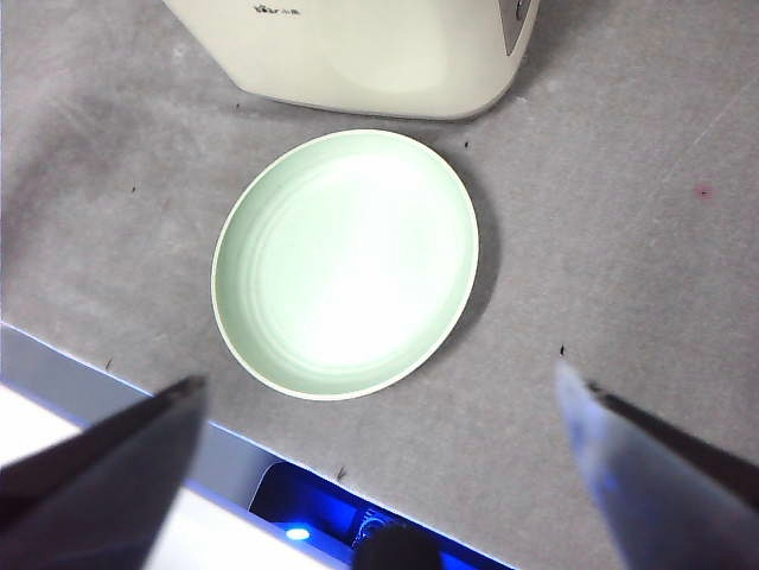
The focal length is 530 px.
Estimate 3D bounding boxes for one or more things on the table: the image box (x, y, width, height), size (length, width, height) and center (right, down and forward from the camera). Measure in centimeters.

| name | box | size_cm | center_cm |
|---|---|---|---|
| light green plate | [211, 131, 267, 269] | [19.2, 18.6, 2.6] | [-2.6, -1.8, 38.1] |

